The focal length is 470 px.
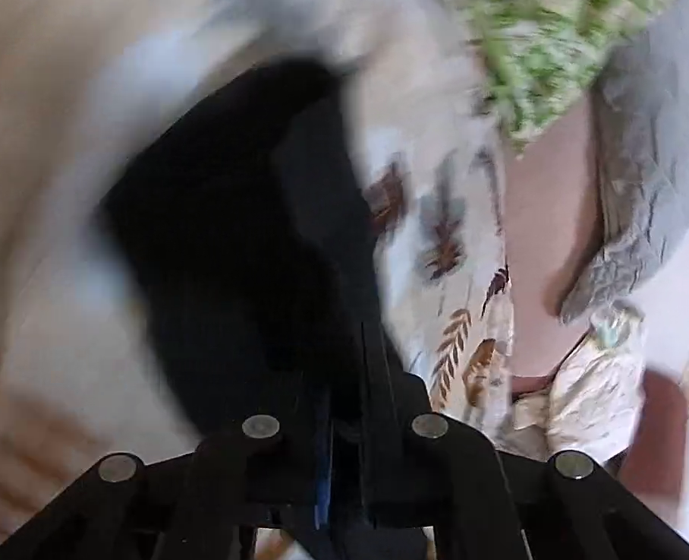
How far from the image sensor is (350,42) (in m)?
0.208

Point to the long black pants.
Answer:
(246, 239)

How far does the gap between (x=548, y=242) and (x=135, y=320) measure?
73.3 cm

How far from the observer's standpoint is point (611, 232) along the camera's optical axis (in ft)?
2.206

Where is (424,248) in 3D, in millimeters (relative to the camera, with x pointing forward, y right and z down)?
(395, 68, -26)

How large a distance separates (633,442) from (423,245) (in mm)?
1032

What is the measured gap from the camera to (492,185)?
1.893 ft

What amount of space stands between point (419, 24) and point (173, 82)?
16.3 cm

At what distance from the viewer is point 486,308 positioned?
2.169 feet

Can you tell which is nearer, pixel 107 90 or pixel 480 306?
pixel 107 90

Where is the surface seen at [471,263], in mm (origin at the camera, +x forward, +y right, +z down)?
(540, 150, -18)

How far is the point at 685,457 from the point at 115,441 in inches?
53.57

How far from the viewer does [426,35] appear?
0.780ft

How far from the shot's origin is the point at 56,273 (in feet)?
0.385

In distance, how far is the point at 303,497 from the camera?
7.2 centimetres

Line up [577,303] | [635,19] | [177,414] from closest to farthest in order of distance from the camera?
[177,414] < [635,19] < [577,303]

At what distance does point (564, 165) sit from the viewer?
2.150ft

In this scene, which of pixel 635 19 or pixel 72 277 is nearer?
pixel 72 277
